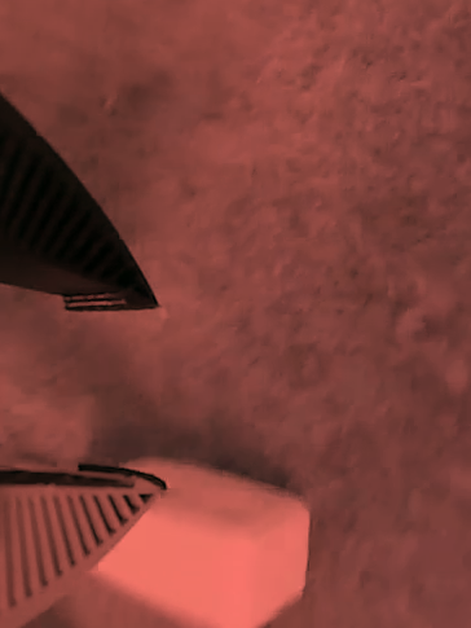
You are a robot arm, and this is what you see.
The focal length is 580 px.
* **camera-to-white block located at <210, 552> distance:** 4.3 inches
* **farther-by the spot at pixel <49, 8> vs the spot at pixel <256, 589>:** 3.0 inches
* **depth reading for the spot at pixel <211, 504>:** 4.8 inches
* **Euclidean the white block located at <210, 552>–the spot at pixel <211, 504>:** 0.5 inches
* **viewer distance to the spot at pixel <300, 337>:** 5.5 inches
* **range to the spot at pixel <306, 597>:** 5.2 inches
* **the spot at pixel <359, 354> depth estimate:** 5.3 inches
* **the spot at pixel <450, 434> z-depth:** 4.9 inches
